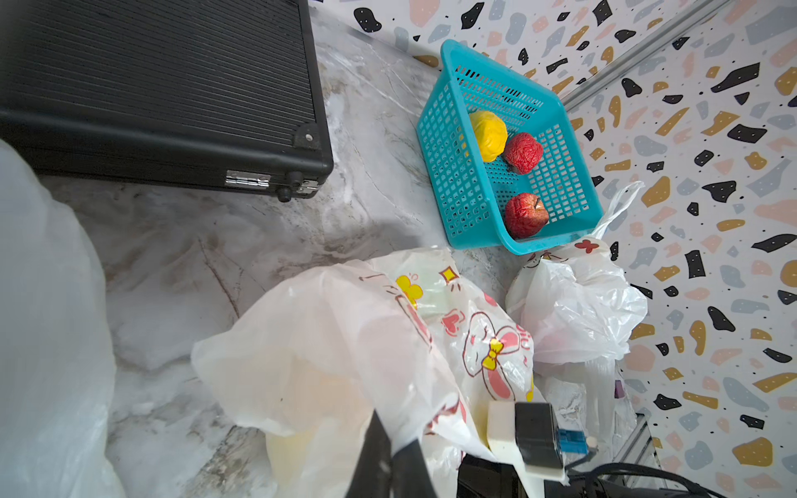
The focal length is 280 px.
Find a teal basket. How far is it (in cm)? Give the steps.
Location: (474, 187)
Endpoints: (471, 50), (533, 251)
Size in pixels = sqrt((533 - 471)**2 + (251 - 50)**2) = 210 px
Physical size ~ 25.6 cm
Distance = focal length * physical size / size in pixels = 280 * 25.6 / 210 = 34.1 cm
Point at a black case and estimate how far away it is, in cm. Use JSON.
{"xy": [172, 92], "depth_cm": 18.7}
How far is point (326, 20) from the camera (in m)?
0.376
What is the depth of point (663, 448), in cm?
62.2
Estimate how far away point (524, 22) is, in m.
0.480
